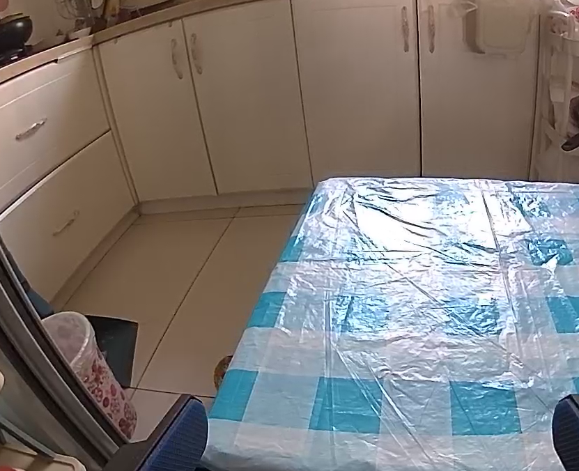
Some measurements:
Could you estimate how far the low table at <472, 313> is from the camera? Answer: I'd estimate 38.0 centimeters.
What distance separates pixel <479, 203> from the camera? Answer: About 55.3 centimeters.
between pixel <329, 214> and pixel <193, 98> which is further from camera Answer: Pixel <193, 98> lies farther out.
